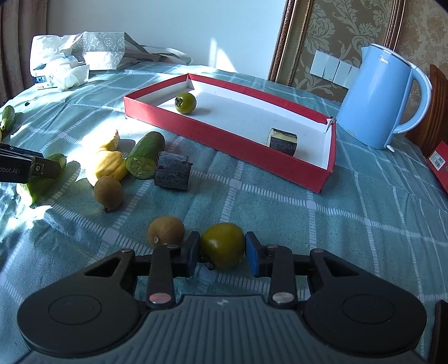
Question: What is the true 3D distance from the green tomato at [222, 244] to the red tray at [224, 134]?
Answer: 148 mm.

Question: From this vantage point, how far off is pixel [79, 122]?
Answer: 276 mm.

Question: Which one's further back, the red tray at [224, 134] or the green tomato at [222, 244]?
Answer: The red tray.

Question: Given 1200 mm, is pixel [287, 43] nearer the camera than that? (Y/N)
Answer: Y.

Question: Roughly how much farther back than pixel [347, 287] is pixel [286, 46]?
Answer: 484 mm.

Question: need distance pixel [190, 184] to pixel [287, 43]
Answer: 603 mm.

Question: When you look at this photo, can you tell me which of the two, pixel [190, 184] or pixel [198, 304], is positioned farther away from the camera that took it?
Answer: Pixel [190, 184].

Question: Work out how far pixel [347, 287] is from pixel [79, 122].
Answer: 379 mm.

